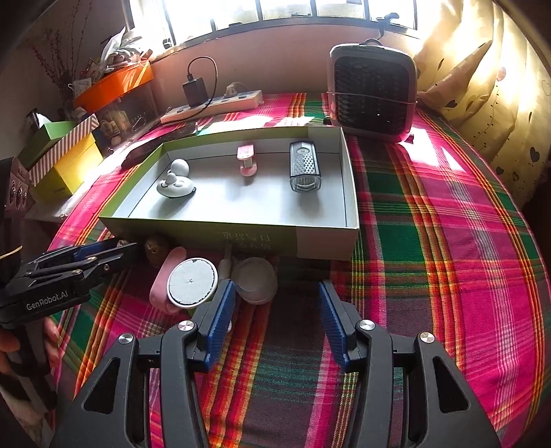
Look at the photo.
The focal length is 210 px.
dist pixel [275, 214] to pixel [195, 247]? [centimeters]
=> ~7 cm
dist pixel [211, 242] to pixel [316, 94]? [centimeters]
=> ~46 cm
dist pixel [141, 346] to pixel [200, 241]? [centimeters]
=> ~10 cm
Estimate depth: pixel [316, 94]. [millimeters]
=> Somewhere near 429 mm.
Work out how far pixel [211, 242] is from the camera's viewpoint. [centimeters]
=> Approximately 15 cm.
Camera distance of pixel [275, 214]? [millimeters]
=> Roughly 181 mm.
